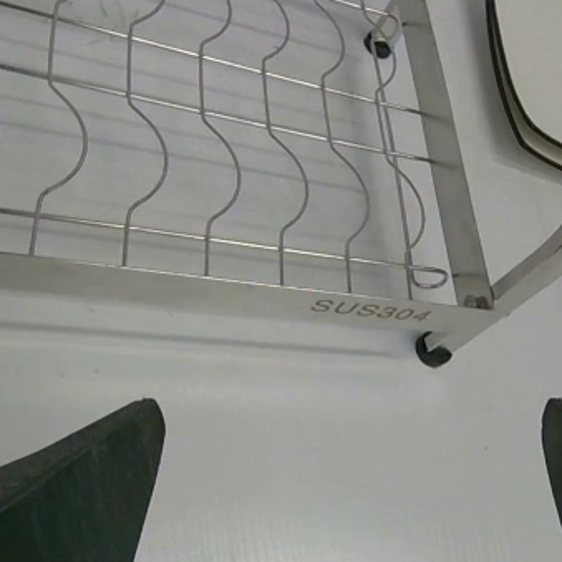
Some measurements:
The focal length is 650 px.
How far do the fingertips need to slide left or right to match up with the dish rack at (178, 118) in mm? Measured left/right from the fingertips, the dish rack at (178, 118) sits 108 millimeters to the left.
